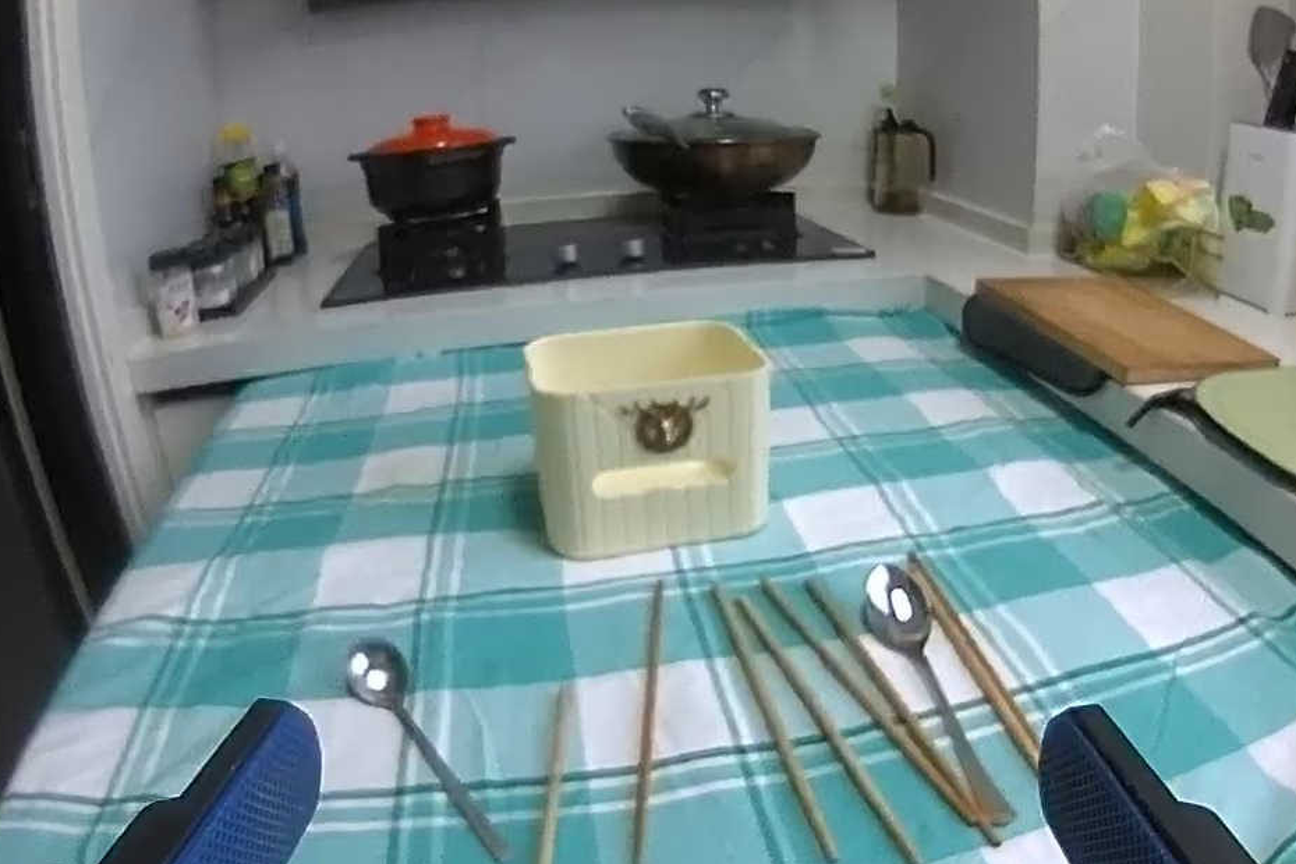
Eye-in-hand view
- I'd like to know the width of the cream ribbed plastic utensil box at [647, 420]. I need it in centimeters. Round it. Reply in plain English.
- Edge to edge, the cream ribbed plastic utensil box at [647, 420] spans 15 cm.
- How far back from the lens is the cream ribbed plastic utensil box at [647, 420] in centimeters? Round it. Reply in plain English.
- Relative to the camera, the cream ribbed plastic utensil box at [647, 420] sits at a depth of 55 cm.
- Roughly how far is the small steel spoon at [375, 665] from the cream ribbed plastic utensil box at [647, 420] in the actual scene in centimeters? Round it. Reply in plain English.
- The segment joining the small steel spoon at [375, 665] and the cream ribbed plastic utensil box at [647, 420] has a length of 23 cm.
